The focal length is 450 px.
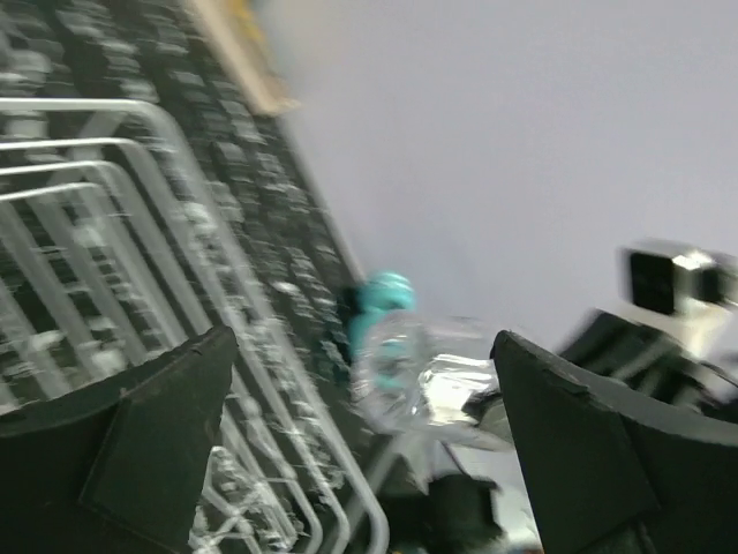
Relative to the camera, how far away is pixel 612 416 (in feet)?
0.26

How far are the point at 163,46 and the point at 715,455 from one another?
0.63m

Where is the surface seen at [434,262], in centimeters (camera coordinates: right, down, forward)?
(10.8, -3.2, 76.7)

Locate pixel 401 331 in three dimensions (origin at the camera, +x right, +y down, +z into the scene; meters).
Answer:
(0.018, 0.028, 0.254)

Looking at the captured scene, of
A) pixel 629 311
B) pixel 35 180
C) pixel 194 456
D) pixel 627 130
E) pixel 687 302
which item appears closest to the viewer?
pixel 194 456

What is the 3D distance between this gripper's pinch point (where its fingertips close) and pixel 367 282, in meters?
0.54

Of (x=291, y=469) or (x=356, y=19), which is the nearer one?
(x=291, y=469)

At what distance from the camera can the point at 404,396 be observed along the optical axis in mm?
245

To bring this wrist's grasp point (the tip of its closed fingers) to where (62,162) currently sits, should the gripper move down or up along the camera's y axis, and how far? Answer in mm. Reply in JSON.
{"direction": "up", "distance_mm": 121}

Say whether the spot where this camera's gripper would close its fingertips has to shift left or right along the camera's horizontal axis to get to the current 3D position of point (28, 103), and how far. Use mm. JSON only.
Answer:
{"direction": "left", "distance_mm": 198}

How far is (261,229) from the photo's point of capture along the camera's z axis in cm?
56.8

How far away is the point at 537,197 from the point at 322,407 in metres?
0.44

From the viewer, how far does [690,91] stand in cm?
56.9

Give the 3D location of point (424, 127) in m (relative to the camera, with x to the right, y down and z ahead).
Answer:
(0.085, -0.241, 0.705)

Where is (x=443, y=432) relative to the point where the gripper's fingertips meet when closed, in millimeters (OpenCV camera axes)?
(41, 62, 94)

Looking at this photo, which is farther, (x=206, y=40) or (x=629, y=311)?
(x=206, y=40)

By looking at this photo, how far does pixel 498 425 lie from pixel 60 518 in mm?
211

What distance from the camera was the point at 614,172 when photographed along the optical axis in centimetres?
62.7

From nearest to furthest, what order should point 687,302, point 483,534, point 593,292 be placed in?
point 687,302
point 483,534
point 593,292

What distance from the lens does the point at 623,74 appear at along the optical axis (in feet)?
1.94

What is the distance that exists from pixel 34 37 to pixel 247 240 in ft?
0.88

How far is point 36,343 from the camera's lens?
1.041ft

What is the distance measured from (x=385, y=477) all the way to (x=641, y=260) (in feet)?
1.48

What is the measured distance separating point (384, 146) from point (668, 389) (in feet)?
1.89

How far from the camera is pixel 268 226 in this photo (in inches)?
22.87

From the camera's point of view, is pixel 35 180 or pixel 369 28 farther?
pixel 369 28

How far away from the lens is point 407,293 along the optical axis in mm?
680
